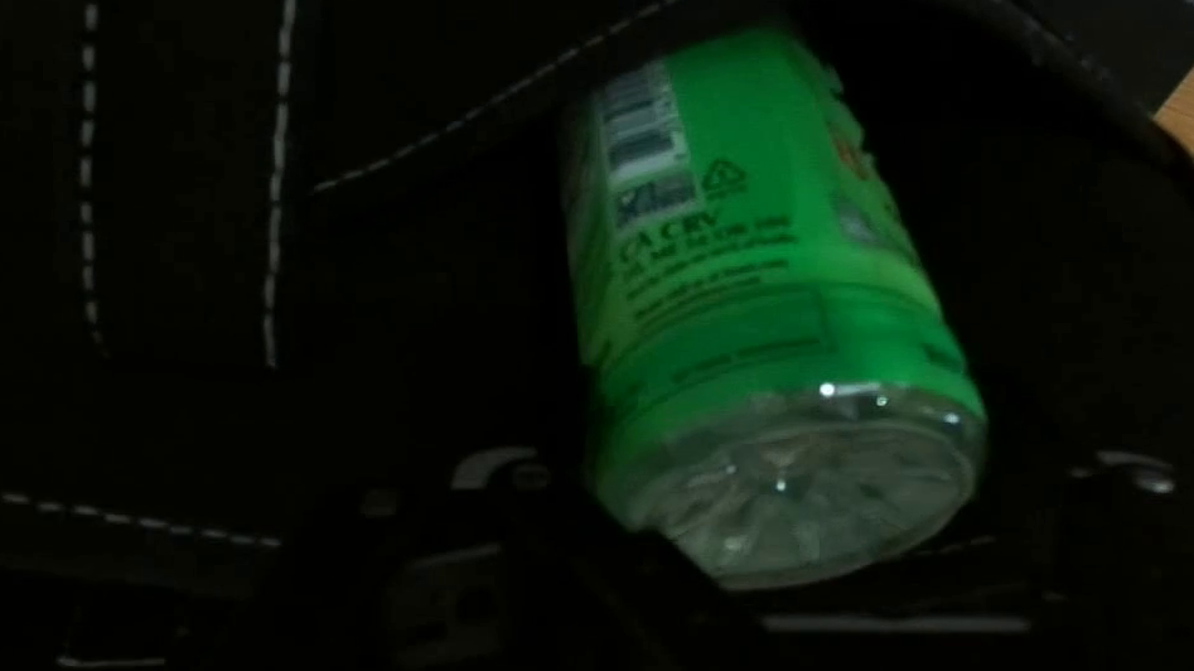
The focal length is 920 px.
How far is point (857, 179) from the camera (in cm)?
16.7
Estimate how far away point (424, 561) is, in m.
0.110
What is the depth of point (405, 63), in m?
0.192
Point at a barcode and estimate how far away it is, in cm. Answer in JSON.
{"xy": [641, 122], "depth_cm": 17.8}
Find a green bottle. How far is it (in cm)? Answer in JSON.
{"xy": [781, 314], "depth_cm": 14.1}
